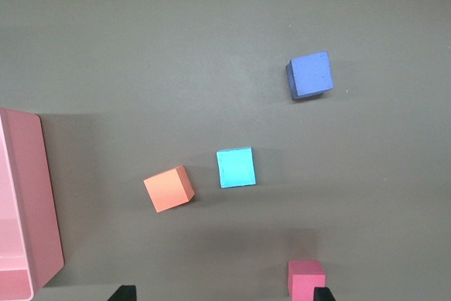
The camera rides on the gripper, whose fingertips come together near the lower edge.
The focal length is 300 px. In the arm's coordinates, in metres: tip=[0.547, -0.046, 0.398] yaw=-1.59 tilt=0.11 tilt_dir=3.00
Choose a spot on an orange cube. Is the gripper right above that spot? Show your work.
Orange cube: pixel (169, 188)
Where the gripper would land: (241, 177)
Gap right in the picture ≈ -0.121 m
Gap up in the picture ≈ -0.014 m
Picture right, in the arm's axes = (cos(yaw), sin(yaw)) = (cos(-1.59), sin(-1.59)) = (-0.019, -1.000)
Picture up, in the arm's axes = (-sin(yaw), cos(yaw)) = (1.000, -0.019)
Move = gap right × picture right + gap up × picture up = -0.121 × (-0.019, -1.000) + (-0.014) × (1.000, -0.019) = (-0.012, 0.121) m
New position = tip + move = (0.547, -0.046) + (-0.012, 0.121) = (0.535, 0.075) m
Distance to move = √((-0.012)² + 0.121²) = 0.122 m
Lined up (within 0.02 m)? 0.122 ≥ 0.02, so no
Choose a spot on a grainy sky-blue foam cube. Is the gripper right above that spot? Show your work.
Grainy sky-blue foam cube: pixel (309, 72)
Where the gripper would land: (241, 177)
Gap right in the picture ≈ 0.110 m
Gap up in the picture ≈ 0.166 m
Picture right, in the arm's axes = (cos(yaw), sin(yaw)) = (cos(-1.59), sin(-1.59)) = (-0.019, -1.000)
Picture up, in the arm's axes = (-sin(yaw), cos(yaw)) = (1.000, -0.019)
Move = gap right × picture right + gap up × picture up = 0.110 × (-0.019, -1.000) + 0.166 × (1.000, -0.019) = (0.164, -0.113) m
New position = tip + move = (0.547, -0.046) + (0.164, -0.113) = (0.711, -0.159) m
Distance to move = √(0.164² + (-0.113)²) = 0.199 m
Lined up (within 0.02 m)? 0.199 ≥ 0.02, so no
